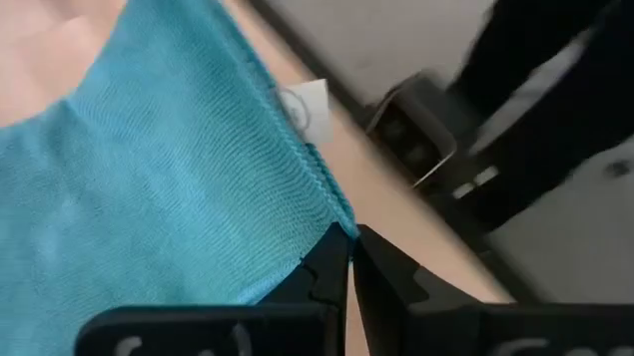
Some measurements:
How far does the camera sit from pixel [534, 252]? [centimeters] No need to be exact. approximately 19 cm
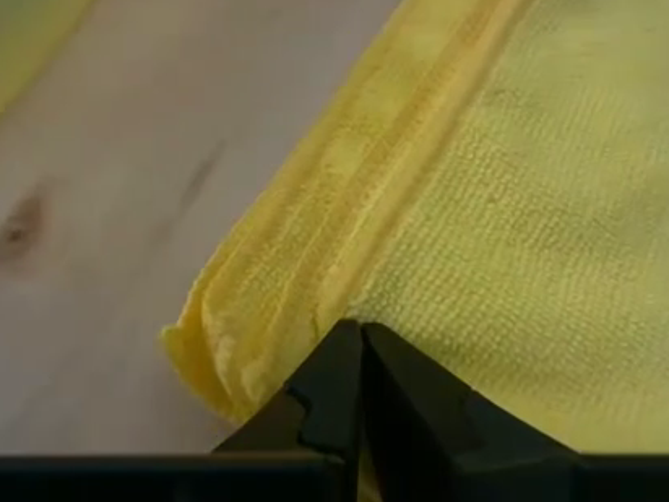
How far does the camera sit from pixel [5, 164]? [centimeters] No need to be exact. approximately 13 cm
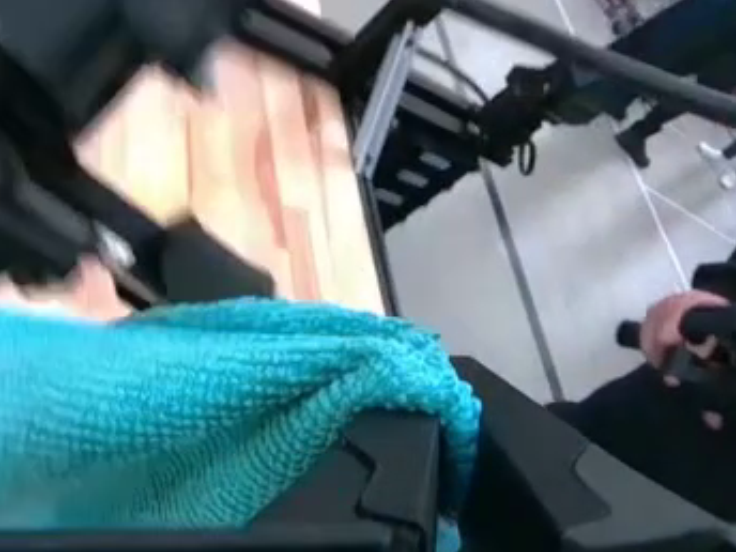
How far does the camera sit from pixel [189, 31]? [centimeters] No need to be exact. approximately 12 cm
